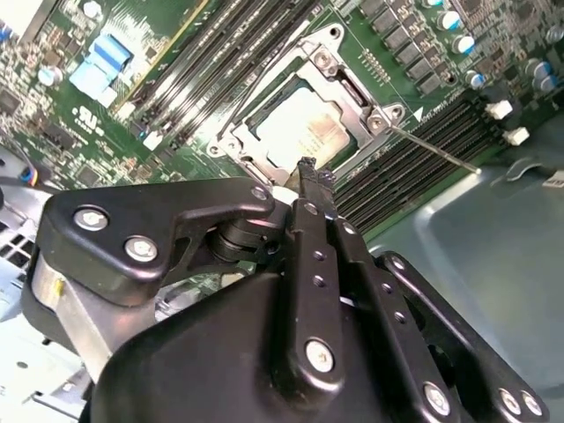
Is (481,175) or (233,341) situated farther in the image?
(481,175)

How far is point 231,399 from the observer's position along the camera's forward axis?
0.06 m

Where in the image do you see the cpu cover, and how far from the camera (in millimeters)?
(351,91), 190 millimeters

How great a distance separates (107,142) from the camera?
213 mm

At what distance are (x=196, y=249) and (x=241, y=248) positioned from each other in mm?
13

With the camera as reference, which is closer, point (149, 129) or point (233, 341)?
point (233, 341)

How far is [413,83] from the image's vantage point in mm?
190

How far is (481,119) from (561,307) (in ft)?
0.35

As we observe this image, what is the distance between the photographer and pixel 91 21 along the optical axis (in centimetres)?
17.9

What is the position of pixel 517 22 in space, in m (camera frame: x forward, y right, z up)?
(0.174, 0.120, 0.094)

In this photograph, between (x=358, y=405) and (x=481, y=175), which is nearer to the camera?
(x=358, y=405)

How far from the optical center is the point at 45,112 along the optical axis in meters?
0.20

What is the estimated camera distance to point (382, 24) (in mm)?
171

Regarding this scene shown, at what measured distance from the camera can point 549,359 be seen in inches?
4.97

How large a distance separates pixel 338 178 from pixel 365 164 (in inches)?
0.71

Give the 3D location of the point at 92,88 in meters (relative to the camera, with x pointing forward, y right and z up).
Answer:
(0.189, -0.103, 0.066)

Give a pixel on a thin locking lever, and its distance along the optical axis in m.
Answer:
[435,151], 0.207 m

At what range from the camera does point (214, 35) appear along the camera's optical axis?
0.584ft
